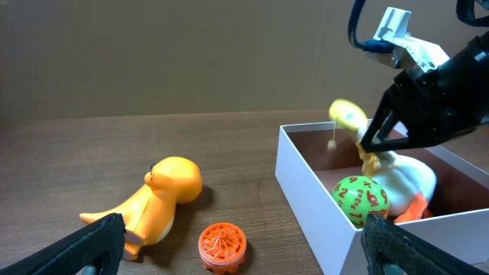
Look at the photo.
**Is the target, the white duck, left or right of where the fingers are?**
right

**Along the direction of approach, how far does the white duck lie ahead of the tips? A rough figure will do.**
18 cm

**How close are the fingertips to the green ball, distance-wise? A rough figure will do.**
23 cm

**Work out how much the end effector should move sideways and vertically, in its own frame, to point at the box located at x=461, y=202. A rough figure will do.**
26 cm right, 13 cm down

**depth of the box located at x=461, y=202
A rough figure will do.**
30 cm

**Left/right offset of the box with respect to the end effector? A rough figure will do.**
26 cm right

